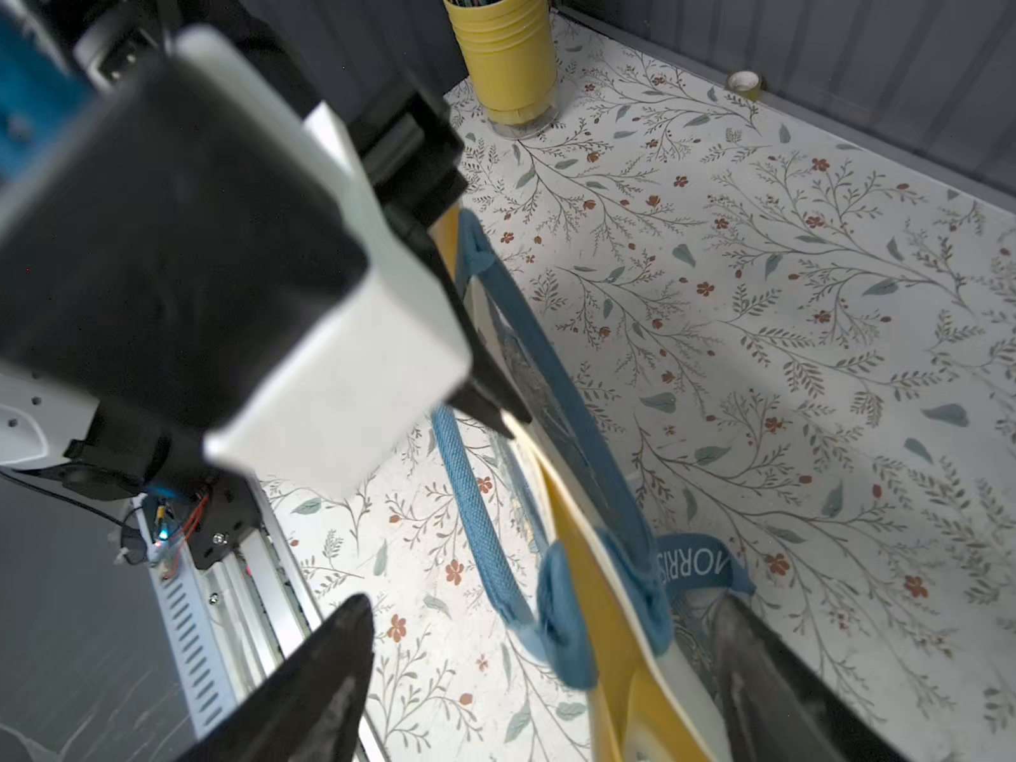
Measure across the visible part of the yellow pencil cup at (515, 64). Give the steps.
Physical size ≈ 10.4 cm
Endpoints: (469, 71), (555, 58)
Size in the image = √((555 - 469)² + (71 - 58)²) = 87 px
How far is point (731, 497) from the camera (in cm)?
35.6
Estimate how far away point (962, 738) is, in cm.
27.4
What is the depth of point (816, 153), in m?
0.474
